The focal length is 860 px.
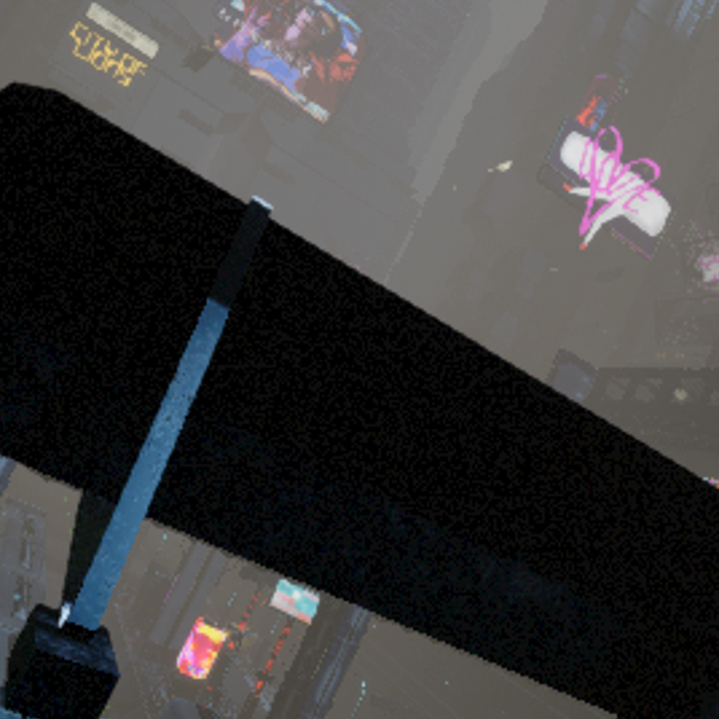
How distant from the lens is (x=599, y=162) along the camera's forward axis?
76729 millimetres

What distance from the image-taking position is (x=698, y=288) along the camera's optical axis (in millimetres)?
70283

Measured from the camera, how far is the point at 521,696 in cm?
4084

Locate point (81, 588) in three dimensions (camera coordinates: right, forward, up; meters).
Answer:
(-1.31, 4.15, -1.11)

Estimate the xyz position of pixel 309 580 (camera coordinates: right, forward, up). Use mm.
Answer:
(-316, 5793, -1525)

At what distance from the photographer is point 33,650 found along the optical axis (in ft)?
12.2

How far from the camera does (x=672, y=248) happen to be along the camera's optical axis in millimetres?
76753

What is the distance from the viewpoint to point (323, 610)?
3380 centimetres

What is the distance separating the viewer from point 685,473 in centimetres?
686

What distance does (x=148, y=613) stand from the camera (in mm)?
58806

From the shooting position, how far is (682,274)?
73299 millimetres

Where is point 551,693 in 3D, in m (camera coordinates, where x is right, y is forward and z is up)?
(9.21, 39.06, -15.93)

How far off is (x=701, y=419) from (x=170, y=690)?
1188 inches
